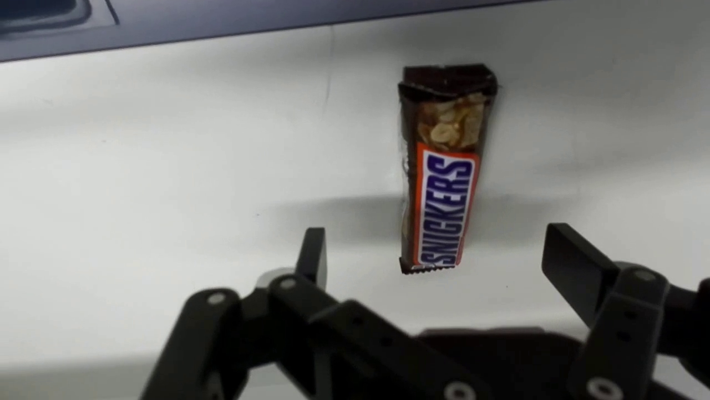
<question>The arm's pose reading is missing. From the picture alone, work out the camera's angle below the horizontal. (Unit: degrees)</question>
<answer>Approximately 44°</answer>
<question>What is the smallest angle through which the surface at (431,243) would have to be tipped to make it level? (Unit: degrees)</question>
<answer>Approximately 1°</answer>
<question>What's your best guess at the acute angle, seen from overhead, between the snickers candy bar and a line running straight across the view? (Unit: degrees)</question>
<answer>Approximately 86°</answer>
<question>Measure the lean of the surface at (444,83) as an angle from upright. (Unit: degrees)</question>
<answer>Approximately 15°</answer>
